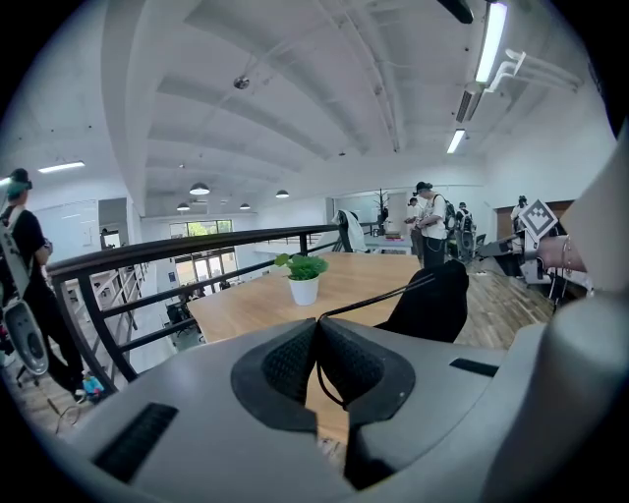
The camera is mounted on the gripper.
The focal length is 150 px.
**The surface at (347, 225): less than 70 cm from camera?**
No.

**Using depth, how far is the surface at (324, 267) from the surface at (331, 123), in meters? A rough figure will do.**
~4.41 m.

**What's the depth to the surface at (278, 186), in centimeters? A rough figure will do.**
~677 cm.

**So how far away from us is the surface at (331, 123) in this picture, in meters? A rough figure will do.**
~3.27 m.

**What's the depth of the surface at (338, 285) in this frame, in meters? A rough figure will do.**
~0.64 m.

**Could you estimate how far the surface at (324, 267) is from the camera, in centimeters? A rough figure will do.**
~49 cm.

